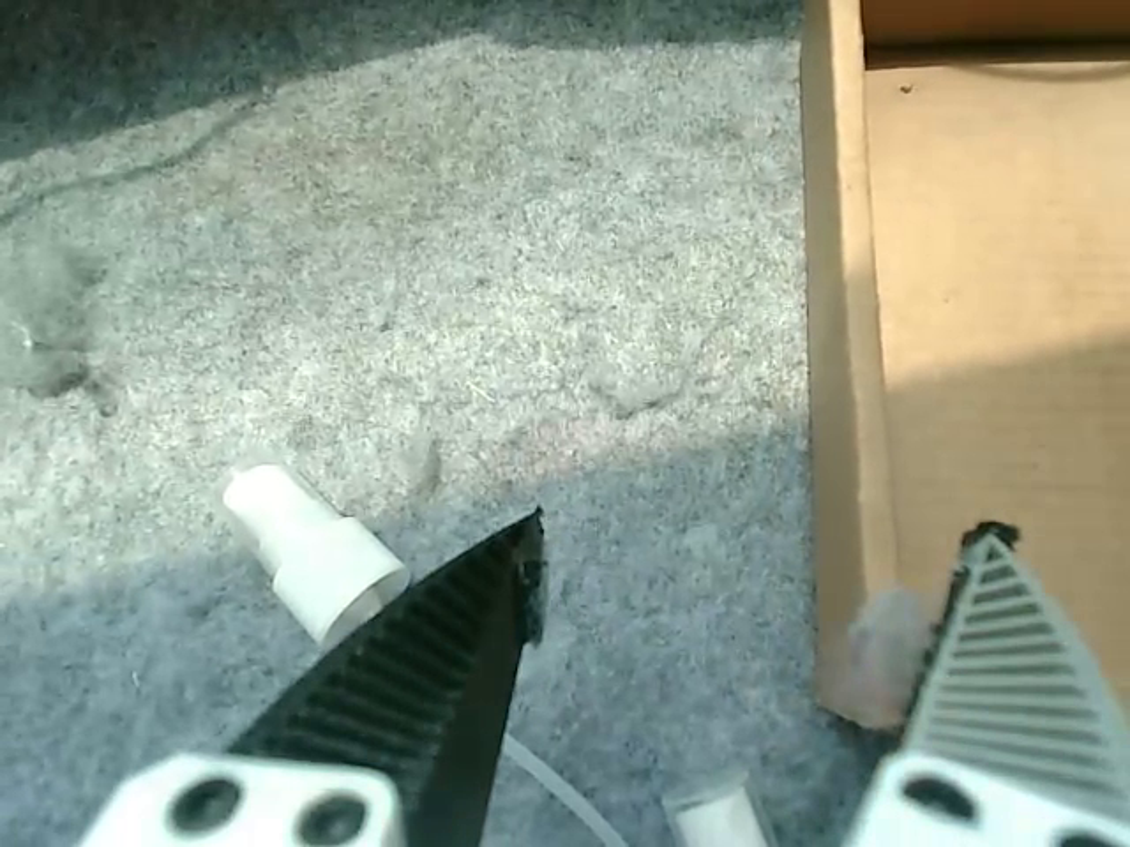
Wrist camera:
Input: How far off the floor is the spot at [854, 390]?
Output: Its height is 0.042 metres.
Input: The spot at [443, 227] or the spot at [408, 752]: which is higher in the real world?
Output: The spot at [408, 752] is higher.
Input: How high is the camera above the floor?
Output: It's 0.172 metres up.
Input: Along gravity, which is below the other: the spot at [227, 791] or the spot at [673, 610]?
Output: It's the spot at [673, 610].
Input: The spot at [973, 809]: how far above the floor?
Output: It's 0.092 metres up.
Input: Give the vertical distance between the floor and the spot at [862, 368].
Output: It's 0.043 metres up.
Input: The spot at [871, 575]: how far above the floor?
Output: It's 0.044 metres up.
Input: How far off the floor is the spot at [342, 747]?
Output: It's 0.085 metres up.
